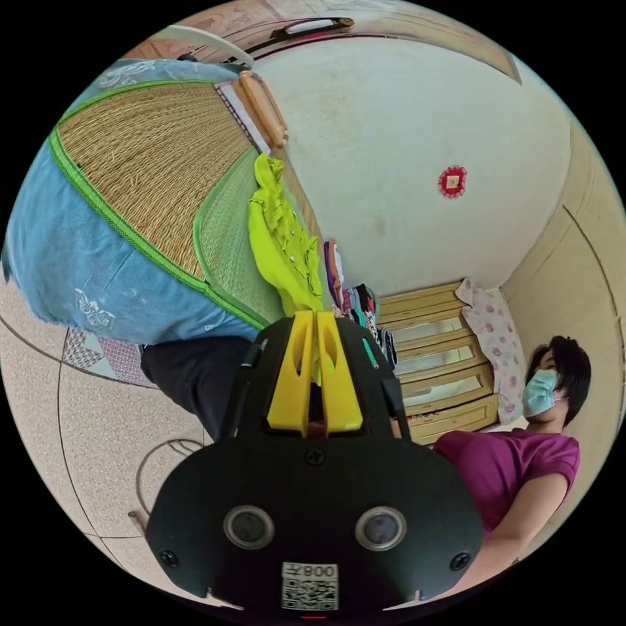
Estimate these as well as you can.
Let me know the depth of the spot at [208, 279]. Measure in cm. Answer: Approximately 30.7 cm.
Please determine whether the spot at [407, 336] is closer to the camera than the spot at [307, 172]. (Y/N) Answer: N.
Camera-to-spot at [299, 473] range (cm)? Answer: Approximately 4.3 cm.
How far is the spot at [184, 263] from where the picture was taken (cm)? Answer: Approximately 26.2 cm.
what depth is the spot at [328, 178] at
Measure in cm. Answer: Approximately 120.7 cm.
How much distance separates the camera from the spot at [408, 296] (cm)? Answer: Approximately 274.0 cm.
